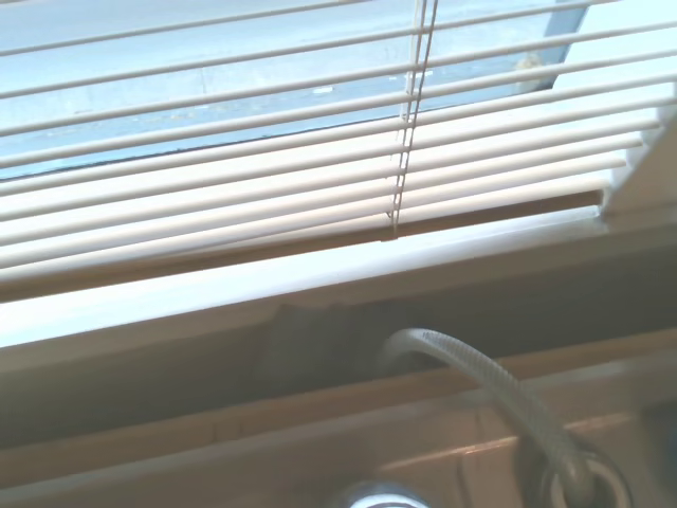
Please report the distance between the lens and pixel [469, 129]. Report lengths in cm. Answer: 37.8 centimeters
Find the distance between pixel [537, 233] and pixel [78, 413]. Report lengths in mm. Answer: 369 millimeters
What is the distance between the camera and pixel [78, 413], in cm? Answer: 48.7 centimeters
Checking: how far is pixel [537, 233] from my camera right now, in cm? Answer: 46.0 centimeters
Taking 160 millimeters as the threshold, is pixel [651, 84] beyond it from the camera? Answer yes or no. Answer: Yes
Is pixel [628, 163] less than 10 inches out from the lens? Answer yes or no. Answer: No
